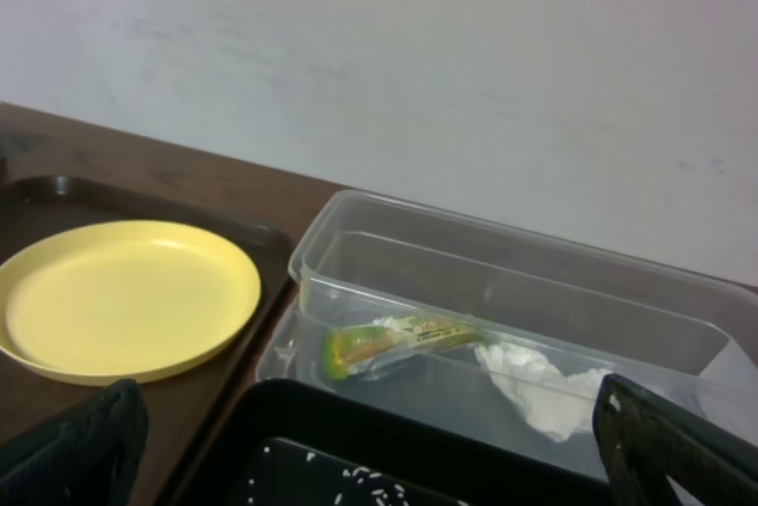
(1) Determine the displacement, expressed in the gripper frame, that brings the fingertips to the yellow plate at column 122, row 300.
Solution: Left 0.183 meters / down 0.106 meters / forward 0.226 meters.
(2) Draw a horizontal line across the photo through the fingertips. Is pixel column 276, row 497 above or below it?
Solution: Below.
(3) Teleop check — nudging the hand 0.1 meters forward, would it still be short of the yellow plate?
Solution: Yes.
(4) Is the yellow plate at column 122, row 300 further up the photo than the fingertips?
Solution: Yes.
